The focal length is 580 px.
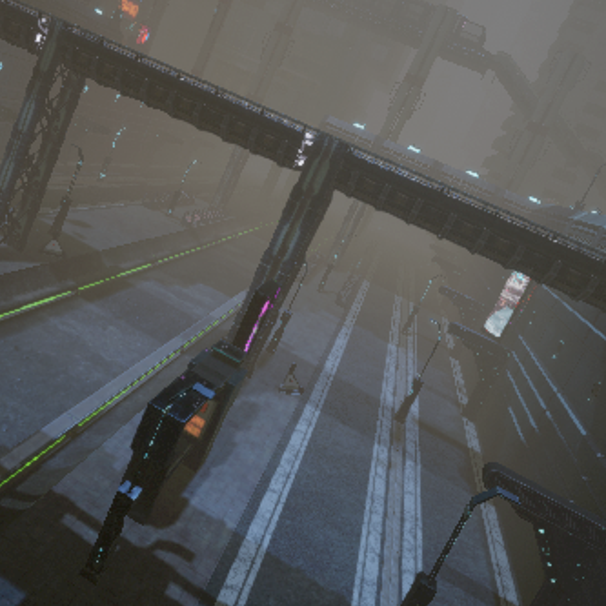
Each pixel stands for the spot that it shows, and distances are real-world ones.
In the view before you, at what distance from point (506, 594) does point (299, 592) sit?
29.1 ft

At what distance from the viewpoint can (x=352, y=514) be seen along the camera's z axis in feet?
74.9

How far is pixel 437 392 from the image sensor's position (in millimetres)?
39703

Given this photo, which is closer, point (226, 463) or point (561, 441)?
point (226, 463)

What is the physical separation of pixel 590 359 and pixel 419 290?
4523 cm

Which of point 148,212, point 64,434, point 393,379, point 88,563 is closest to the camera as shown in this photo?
point 88,563

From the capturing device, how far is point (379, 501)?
2451 centimetres

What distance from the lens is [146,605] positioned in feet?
49.7

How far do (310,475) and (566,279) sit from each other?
39.7 feet

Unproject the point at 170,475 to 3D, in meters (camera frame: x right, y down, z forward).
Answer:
(-4.12, 5.11, 18.41)

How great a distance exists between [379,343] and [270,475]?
895 inches

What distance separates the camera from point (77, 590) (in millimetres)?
14505

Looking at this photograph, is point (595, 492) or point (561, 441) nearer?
point (595, 492)

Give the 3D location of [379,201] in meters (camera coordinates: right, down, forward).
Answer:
(2.93, -4.11, 22.97)

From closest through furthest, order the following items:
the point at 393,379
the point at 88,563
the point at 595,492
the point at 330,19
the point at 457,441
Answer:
the point at 88,563 < the point at 595,492 < the point at 457,441 < the point at 393,379 < the point at 330,19

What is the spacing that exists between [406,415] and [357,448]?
17.9 ft

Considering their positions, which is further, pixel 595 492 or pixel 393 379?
pixel 393 379

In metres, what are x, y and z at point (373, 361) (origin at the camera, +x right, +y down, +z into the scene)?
(4.41, 3.50, 39.63)

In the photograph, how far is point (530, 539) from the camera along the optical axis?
2438cm

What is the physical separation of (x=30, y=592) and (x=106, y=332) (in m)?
16.1

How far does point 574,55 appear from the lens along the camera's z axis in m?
60.7

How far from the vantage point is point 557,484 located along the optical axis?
2353cm

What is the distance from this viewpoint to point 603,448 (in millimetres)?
22425
